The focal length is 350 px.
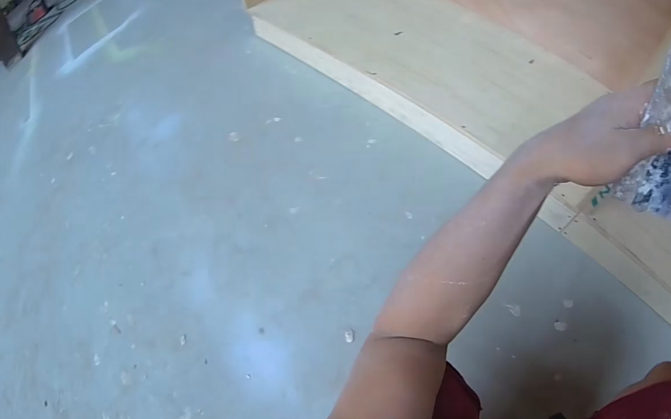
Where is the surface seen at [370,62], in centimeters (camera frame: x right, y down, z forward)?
(9.7, -45.1, 101.2)

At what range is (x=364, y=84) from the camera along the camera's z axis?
40.32 inches

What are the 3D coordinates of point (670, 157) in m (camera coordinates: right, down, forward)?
(0.246, -0.040, 0.170)

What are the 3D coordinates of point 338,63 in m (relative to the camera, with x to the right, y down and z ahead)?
(-0.002, -0.472, 1.074)

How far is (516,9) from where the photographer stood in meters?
0.98

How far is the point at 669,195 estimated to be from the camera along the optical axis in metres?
0.18

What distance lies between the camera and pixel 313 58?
114.2 centimetres

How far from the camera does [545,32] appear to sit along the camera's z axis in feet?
3.13

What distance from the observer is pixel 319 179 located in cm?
85.7

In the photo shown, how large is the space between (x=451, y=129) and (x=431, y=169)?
5.60 inches

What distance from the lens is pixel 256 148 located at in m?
0.98

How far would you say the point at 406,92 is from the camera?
3.060 feet

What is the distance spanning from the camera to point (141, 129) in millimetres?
1074

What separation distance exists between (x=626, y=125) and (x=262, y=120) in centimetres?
100.9
